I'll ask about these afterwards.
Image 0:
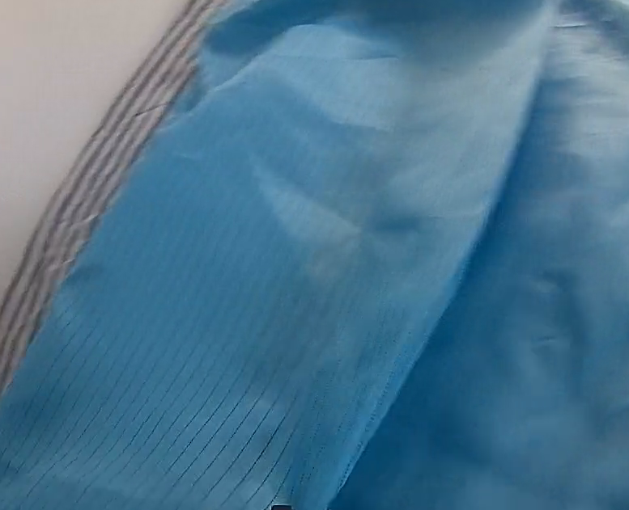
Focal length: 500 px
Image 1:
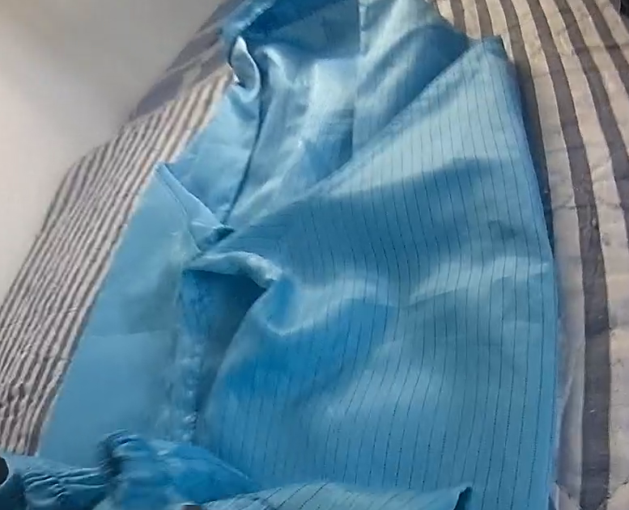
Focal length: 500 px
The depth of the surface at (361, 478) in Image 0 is 128 mm.
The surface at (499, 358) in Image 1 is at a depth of 163 mm.
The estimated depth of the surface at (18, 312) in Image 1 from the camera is 482 mm.
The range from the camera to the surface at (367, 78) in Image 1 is 323 mm.
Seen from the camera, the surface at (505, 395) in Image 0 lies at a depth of 130 mm.
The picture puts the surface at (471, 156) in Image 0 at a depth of 172 mm.
